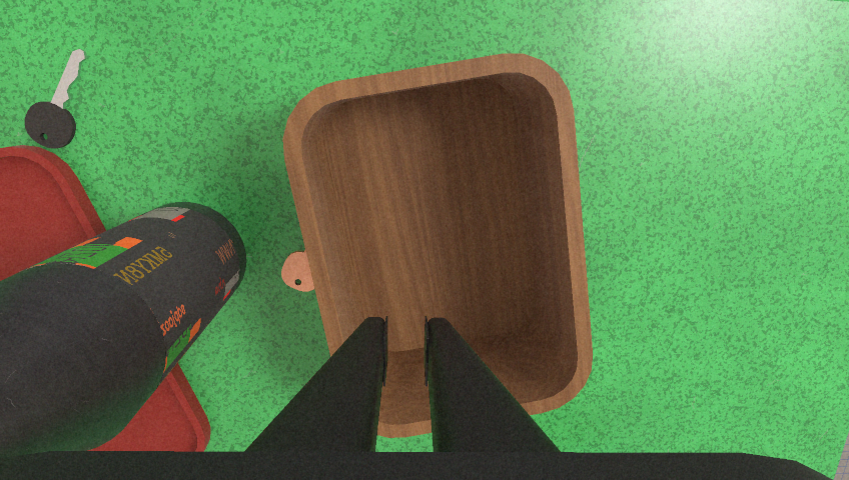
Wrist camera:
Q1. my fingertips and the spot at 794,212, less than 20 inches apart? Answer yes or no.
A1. Yes

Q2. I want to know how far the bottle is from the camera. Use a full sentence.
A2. From the lens, the bottle is about 6.6 inches away.

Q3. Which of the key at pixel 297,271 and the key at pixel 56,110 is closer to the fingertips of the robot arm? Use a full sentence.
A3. Of the key at pixel 297,271 and the key at pixel 56,110, the manipulator's fingertips sit nearer to the key at pixel 297,271.

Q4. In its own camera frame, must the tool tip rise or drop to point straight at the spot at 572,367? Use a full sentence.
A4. Per the wrist feed, pointing the jaws at the spot at 572,367 needs a move down.

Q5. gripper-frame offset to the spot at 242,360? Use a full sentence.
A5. The gripper-frame move from the fingertips to the spot at 242,360 is 4.1 inches to the left, 3.5 inches down and 6.4 inches forward.

